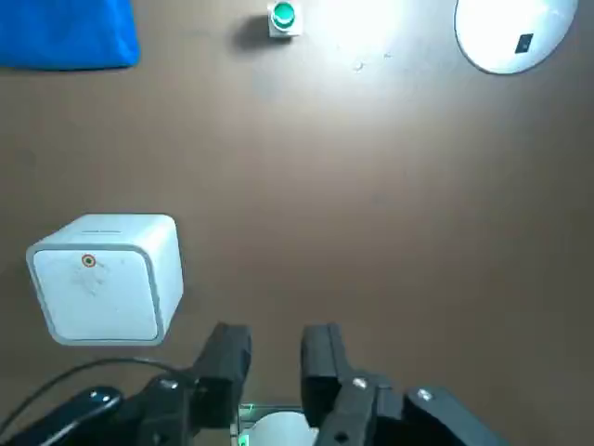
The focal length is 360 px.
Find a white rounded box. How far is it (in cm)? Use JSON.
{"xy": [106, 273], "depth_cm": 43.2}
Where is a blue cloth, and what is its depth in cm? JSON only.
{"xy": [46, 34], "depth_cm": 40.7}
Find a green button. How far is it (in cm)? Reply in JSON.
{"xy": [283, 14], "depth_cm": 36.7}
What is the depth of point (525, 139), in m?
0.495
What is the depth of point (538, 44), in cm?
43.9
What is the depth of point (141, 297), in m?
0.447
